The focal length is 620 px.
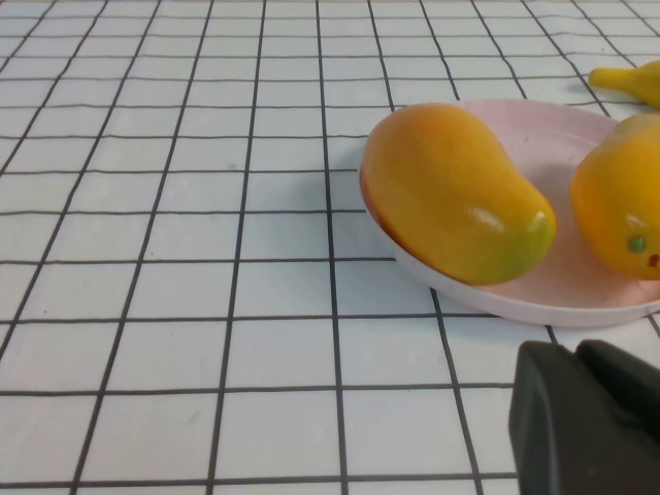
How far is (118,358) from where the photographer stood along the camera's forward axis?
0.270 metres

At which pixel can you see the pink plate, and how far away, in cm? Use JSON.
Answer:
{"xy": [536, 134], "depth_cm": 39.7}

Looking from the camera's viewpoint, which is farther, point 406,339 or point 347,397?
point 406,339

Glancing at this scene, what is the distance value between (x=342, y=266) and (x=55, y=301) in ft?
0.453

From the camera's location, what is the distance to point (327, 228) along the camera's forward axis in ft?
1.102

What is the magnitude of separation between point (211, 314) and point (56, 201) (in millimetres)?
130

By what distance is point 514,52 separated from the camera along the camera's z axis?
1.654ft

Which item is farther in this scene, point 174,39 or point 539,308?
point 174,39

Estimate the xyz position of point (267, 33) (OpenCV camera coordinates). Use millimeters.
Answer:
(-49, -188, 527)

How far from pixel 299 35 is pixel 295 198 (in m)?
0.228

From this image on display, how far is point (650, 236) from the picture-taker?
10.09 inches

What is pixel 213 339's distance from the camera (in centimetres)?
27.7

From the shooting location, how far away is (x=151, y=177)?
0.371 m

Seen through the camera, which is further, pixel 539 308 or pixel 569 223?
pixel 569 223

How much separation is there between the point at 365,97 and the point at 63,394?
0.289 m

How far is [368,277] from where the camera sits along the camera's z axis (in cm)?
30.7

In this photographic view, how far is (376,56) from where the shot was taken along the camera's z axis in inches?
19.62

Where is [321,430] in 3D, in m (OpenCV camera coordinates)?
(-0.002, 0.068, 0.243)
